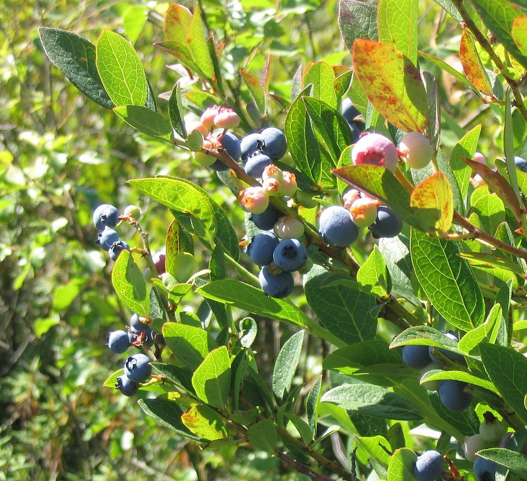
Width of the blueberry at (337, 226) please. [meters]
0.012 meters
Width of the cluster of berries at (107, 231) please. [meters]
0.014 meters
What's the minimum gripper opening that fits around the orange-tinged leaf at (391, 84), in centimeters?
1.4 centimeters
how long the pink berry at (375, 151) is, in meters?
0.011 meters
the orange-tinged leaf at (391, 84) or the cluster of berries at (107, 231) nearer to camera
the orange-tinged leaf
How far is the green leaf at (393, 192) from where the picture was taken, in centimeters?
22.2 centimeters
